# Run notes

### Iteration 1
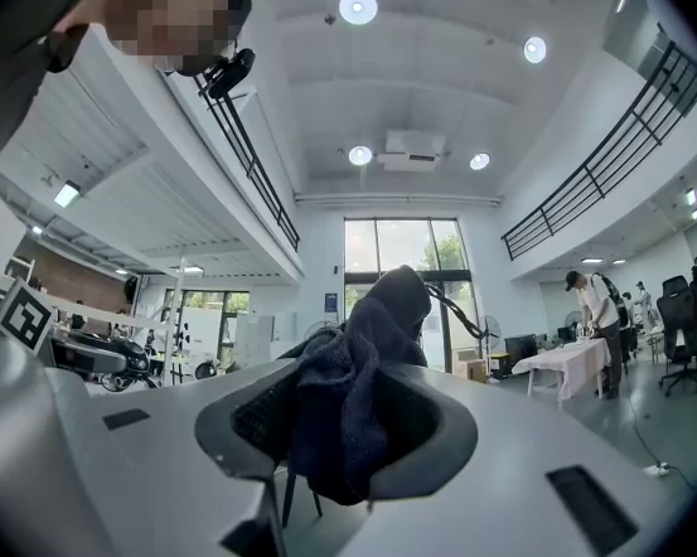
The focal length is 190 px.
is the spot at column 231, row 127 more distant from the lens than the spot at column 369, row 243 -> no
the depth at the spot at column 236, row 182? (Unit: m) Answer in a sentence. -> I'd say 1.63 m.
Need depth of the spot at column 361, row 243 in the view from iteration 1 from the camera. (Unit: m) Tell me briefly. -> Roughly 5.10 m from the viewpoint.

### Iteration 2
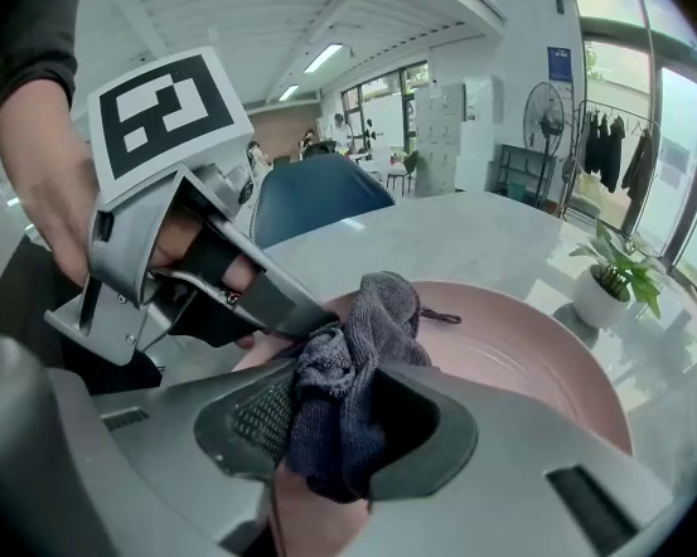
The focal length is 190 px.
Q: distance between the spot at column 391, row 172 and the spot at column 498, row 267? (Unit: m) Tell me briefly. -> roughly 3.58 m
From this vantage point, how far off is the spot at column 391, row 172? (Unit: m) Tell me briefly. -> Close to 3.15 m.
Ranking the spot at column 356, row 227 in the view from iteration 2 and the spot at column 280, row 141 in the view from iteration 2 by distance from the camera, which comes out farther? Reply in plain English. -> The spot at column 280, row 141 in the view from iteration 2.
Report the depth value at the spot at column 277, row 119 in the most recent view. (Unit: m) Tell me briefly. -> Estimated at 3.96 m.

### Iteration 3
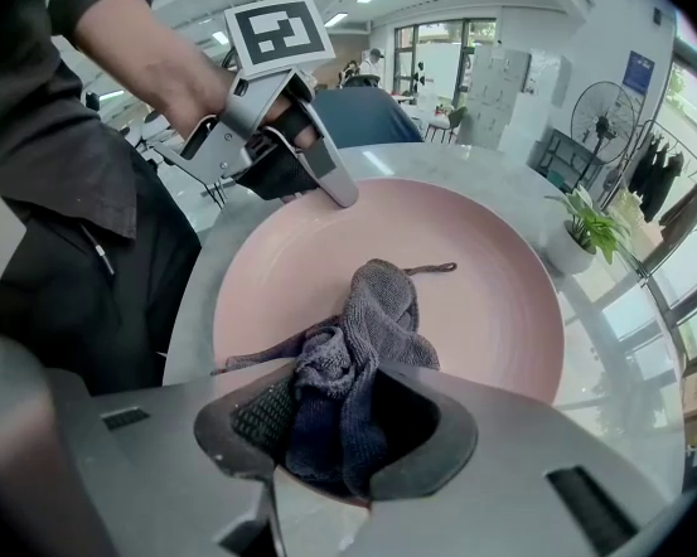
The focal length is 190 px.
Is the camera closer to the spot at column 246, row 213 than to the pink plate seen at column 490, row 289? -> no
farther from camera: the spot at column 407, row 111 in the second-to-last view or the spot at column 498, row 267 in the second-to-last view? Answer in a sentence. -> The farther one is the spot at column 407, row 111 in the second-to-last view.
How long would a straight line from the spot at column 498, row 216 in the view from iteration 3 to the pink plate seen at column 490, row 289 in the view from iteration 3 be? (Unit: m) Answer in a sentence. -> It's about 0.07 m.
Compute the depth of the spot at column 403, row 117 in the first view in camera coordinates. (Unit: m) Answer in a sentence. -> The spot at column 403, row 117 in the first view sits about 3.57 m away.
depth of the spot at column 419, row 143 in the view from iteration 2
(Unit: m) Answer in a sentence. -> It's about 2.73 m away.
